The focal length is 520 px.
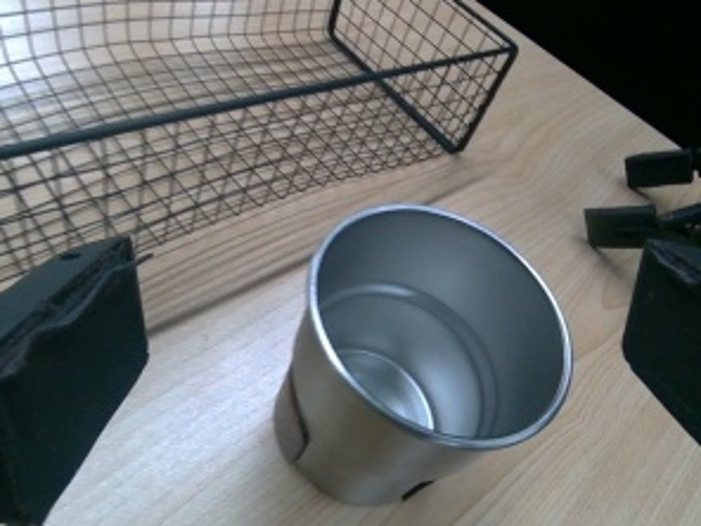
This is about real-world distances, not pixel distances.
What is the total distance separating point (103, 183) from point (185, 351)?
9.8cm

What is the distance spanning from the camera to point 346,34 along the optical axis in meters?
0.39

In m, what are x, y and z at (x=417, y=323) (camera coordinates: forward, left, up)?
(0.199, -0.026, -0.023)

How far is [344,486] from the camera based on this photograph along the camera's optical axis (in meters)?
0.17

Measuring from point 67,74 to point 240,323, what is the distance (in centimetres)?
18.1

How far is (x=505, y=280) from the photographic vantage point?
0.17 m

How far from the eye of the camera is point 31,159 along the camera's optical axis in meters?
0.24

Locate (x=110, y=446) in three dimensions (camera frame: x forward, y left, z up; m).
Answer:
(0.176, 0.083, -0.063)

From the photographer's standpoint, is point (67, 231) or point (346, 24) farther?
point (346, 24)

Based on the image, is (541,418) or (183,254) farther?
(183,254)

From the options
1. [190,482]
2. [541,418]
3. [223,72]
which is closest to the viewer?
[541,418]

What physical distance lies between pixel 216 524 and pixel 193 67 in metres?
0.26

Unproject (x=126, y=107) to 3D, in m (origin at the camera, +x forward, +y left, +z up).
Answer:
(0.280, 0.122, 0.084)

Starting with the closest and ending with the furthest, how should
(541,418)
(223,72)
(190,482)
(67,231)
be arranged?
(541,418) < (190,482) < (67,231) < (223,72)

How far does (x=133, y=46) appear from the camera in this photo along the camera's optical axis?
313 mm

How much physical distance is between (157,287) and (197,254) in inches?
0.98

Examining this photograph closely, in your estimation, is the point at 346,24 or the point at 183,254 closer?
the point at 183,254

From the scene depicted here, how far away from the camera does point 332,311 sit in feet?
0.62

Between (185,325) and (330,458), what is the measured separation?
0.09 meters

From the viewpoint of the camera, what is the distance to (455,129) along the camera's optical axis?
13.91 inches

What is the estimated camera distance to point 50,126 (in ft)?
0.84

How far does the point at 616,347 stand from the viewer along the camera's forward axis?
10.52 inches
